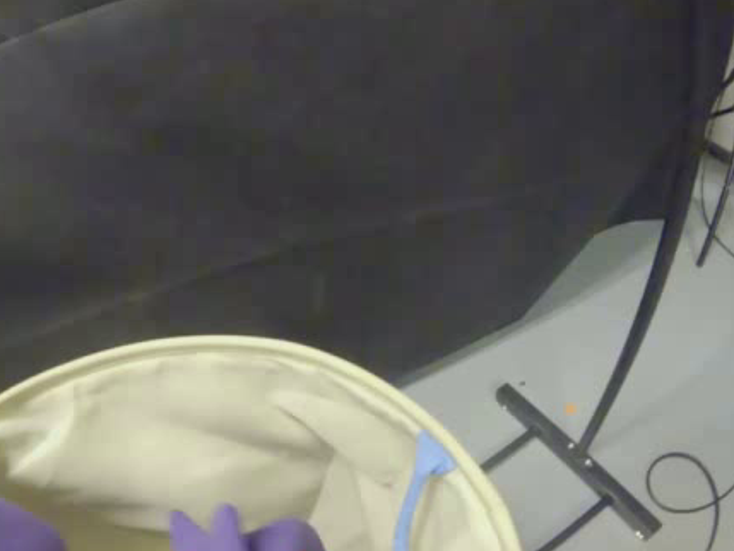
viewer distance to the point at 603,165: 72cm
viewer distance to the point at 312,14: 46cm
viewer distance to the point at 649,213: 100cm
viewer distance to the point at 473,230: 69cm
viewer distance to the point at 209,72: 46cm
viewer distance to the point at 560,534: 66cm
